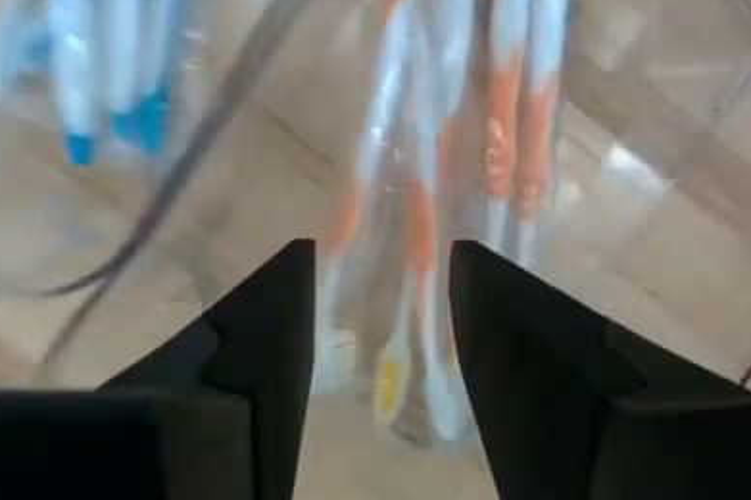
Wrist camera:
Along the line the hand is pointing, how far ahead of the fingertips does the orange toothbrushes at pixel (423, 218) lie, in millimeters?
134
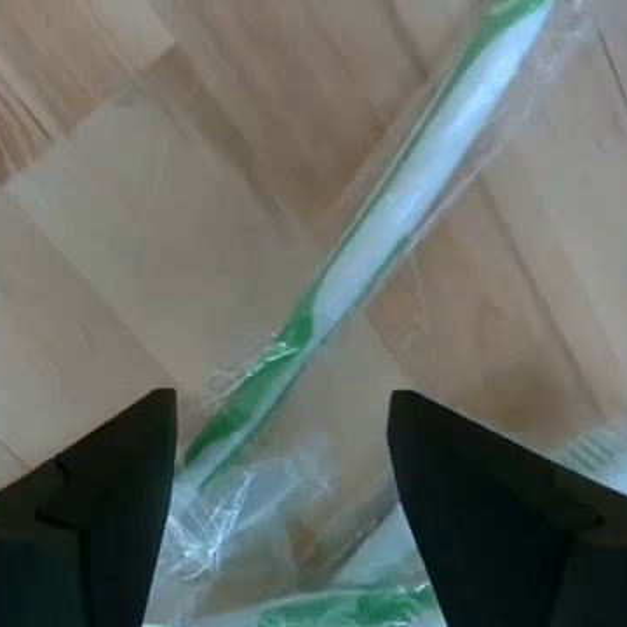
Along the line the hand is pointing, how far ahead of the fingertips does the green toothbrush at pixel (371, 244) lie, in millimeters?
22
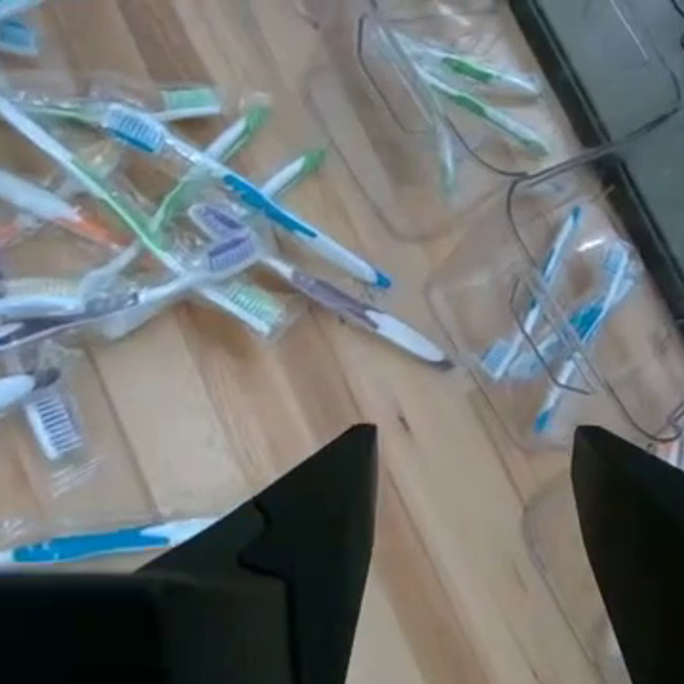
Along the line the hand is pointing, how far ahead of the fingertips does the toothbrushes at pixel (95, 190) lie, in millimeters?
230
